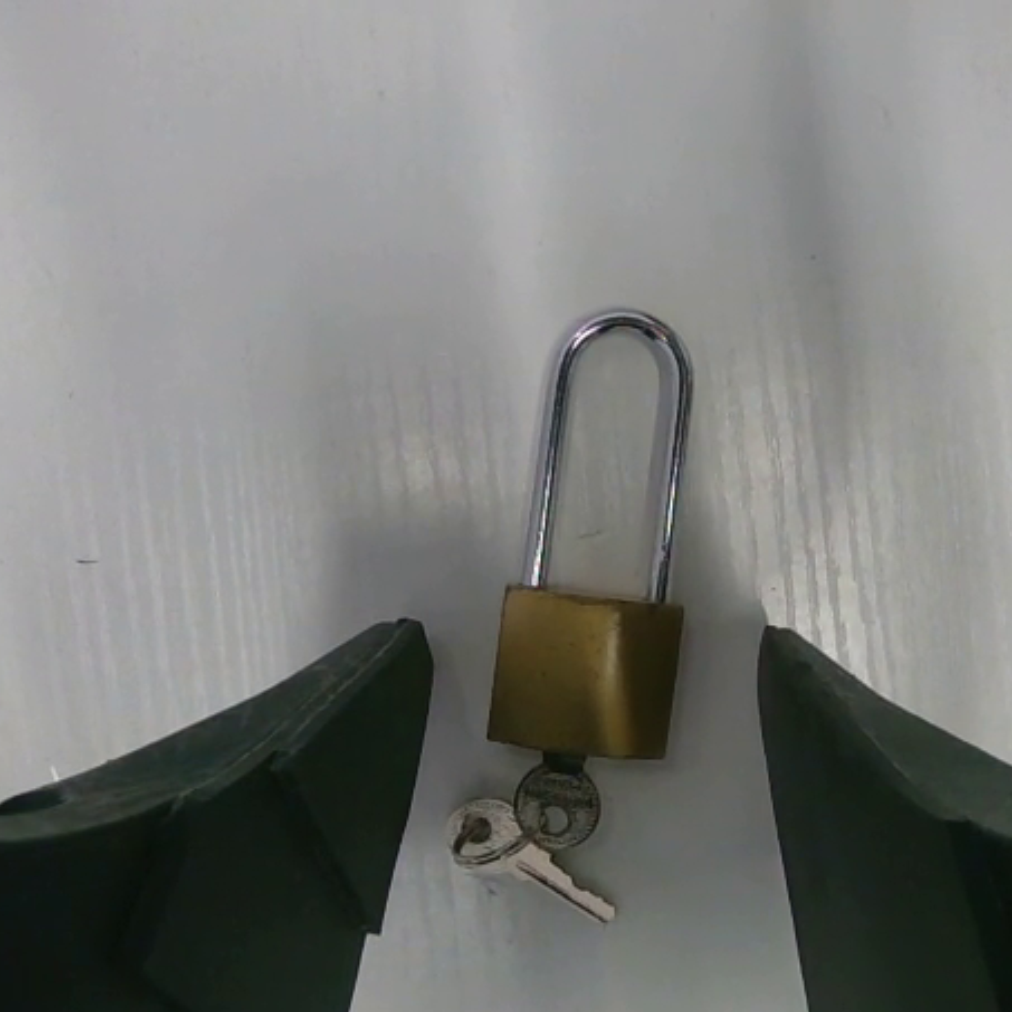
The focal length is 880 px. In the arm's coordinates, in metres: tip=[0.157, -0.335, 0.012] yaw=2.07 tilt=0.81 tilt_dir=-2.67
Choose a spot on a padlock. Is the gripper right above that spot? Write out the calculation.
Padlock: pixel (586, 671)
Where the gripper would land: (590, 639)
Error right in the image ≈ -0.001 m
Error up in the image ≈ -0.004 m
Image right, in the arm's axes = (cos(yaw), sin(yaw)) = (cos(2.07), sin(2.07)) = (-0.479, 0.878)
Image up, in the arm's axes = (-sin(yaw), cos(yaw)) = (-0.878, -0.479)
Move = error right × image right + error up × image up = -0.001 × (-0.479, 0.878) + (-0.004) × (-0.878, -0.479) = (0.004, 0.001) m
New position = tip + move = (0.157, -0.335) + (0.004, 0.001) = (0.161, -0.334) m
Length of the move = √(0.004² + 0.001²) = 0.004 m
Lined up (within 0.02 m)? 0.004 < 0.02, so yes
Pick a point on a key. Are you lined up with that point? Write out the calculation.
Key: pixel (490, 843)
Where the gripper would land: (590, 639)
Error right in the image ≈ -0.018 m
Error up in the image ≈ -0.037 m
Image right, in the arm's axes = (cos(yaw), sin(yaw)) = (cos(2.07), sin(2.07)) = (-0.479, 0.878)
Image up, in the arm's axes = (-sin(yaw), cos(yaw)) = (-0.878, -0.479)
Move = error right × image right + error up × image up = -0.018 × (-0.479, 0.878) + (-0.037) × (-0.878, -0.479) = (0.041, 0.002) m
New position = tip + move = (0.157, -0.335) + (0.041, 0.002) = (0.198, -0.333) m
Length of the move = √(0.041² + 0.002²) = 0.041 m
Lined up (within 0.02 m)? 0.041 ≥ 0.02, so no
